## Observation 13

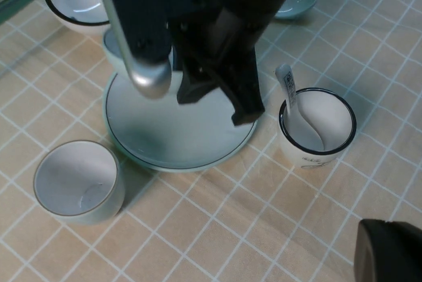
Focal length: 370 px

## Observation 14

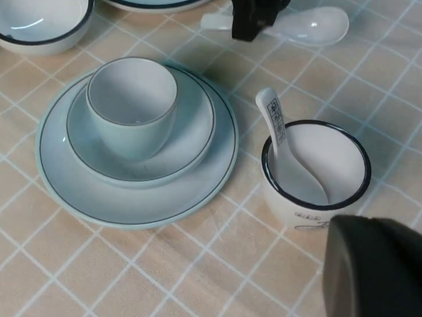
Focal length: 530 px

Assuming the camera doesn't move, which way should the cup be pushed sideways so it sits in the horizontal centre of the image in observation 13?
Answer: left
